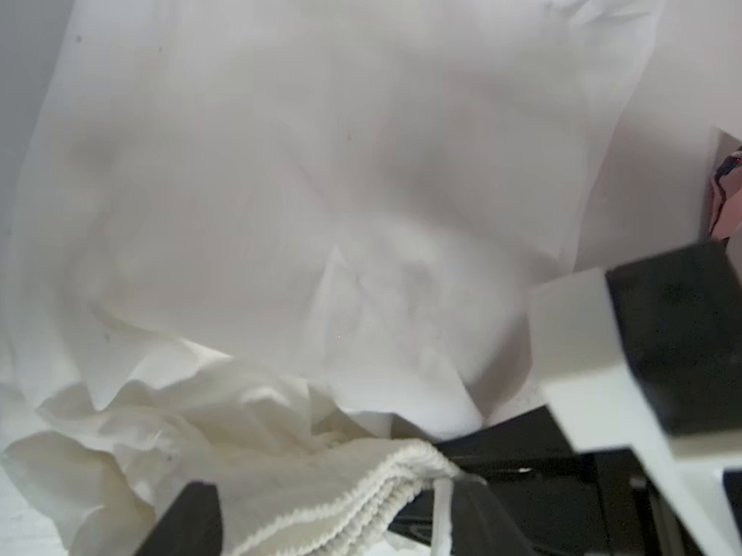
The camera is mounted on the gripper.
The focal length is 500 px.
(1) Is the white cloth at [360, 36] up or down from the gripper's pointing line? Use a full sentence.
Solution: To aim directly at the white cloth at [360, 36], the end effector must shift, in its own frame, up.
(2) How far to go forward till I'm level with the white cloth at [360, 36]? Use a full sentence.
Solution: Only counting the approach direction, the white cloth at [360, 36] is forward of the fingertip plane by 174 mm.
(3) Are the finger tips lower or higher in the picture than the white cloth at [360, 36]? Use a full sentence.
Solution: The finger tips are lower in the picture.
